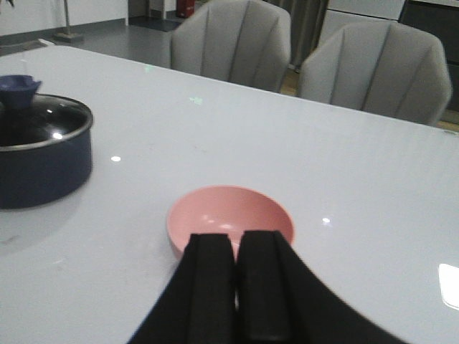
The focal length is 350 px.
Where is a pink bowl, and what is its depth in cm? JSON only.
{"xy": [232, 211], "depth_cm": 42.3}
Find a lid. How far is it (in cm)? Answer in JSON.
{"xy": [54, 118], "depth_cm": 44.5}
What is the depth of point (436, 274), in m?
0.415
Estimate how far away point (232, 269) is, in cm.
9.7
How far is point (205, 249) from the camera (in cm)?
10.2
